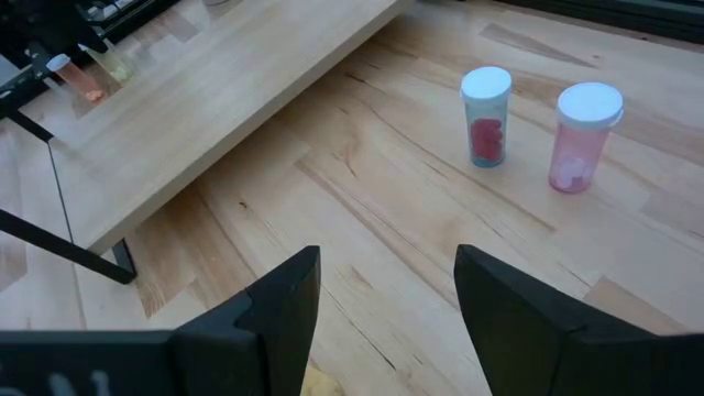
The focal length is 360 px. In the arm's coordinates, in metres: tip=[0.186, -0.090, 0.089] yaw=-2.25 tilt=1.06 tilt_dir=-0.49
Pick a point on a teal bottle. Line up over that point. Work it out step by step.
Teal bottle: pixel (485, 116)
Spot straight below the gripper: (443, 351)
Error right in the picture ≈ 0.049 m
Error up in the picture ≈ 0.109 m
Picture right, in the arm's axes = (cos(yaw), sin(yaw)) = (cos(-2.25), sin(-2.25)) = (-0.628, -0.778)
Picture up, in the arm's axes = (-sin(yaw), cos(yaw)) = (0.778, -0.628)
Move = error right × picture right + error up × picture up = 0.049 × (-0.628, -0.778) + 0.109 × (0.778, -0.628) = (0.054, -0.107) m
Target = tip + move = (0.186, -0.090) + (0.054, -0.107) = (0.240, -0.197) m
Length of the move = √(0.054² + (-0.107)²) = 0.120 m
Lined up before moving (within 0.02 m)? 0.120 ≥ 0.02, so no
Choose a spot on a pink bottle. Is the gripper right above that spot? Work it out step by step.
Pink bottle: pixel (582, 134)
Spot straight below the gripper: (443, 351)
Error right in the picture ≈ 0.087 m
Error up in the picture ≈ 0.078 m
Picture right, in the arm's axes = (cos(yaw), sin(yaw)) = (cos(-2.25), sin(-2.25)) = (-0.628, -0.778)
Picture up, in the arm's axes = (-sin(yaw), cos(yaw)) = (0.778, -0.628)
Move = error right × picture right + error up × picture up = 0.087 × (-0.628, -0.778) + 0.078 × (0.778, -0.628) = (0.006, -0.117) m
Target = tip + move = (0.186, -0.090) + (0.006, -0.117) = (0.192, -0.207) m
Length of the move = √(0.006² + (-0.117)²) = 0.117 m
Lined up (within 0.02 m)? 0.117 ≥ 0.02, so no
